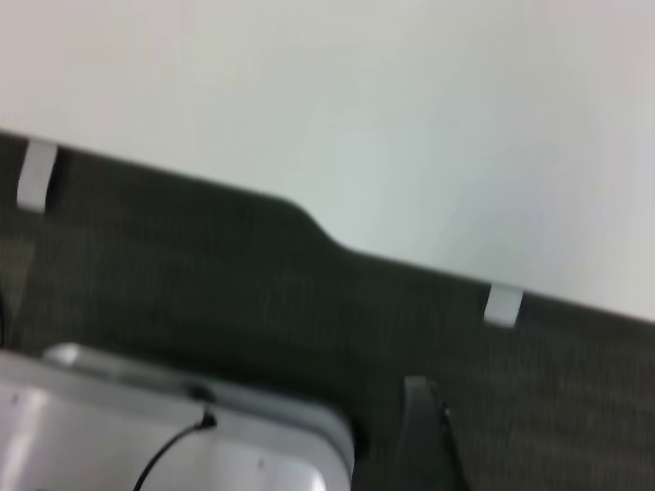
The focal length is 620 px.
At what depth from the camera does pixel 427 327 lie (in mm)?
1372

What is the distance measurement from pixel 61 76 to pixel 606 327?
1.222 m

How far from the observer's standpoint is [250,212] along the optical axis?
1407 mm

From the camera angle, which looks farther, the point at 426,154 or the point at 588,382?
the point at 588,382

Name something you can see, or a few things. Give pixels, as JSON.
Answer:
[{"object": "light grey box", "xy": [155, 431]}]

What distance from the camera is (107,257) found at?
142.6 centimetres

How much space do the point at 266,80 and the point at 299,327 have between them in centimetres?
97.1

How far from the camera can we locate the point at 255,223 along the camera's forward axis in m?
1.405

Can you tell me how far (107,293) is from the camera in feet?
4.670

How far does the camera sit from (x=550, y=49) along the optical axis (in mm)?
447

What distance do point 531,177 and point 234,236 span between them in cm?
102.3

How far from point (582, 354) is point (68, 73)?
1.206 m

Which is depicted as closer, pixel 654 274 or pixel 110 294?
pixel 654 274

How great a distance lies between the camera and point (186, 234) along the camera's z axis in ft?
4.643

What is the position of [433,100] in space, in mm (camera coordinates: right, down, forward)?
(81, -109, 453)

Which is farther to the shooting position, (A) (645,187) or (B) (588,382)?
(B) (588,382)

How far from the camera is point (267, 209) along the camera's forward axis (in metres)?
1.404

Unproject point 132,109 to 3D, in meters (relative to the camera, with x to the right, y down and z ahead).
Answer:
(-0.143, -0.106, 0.472)
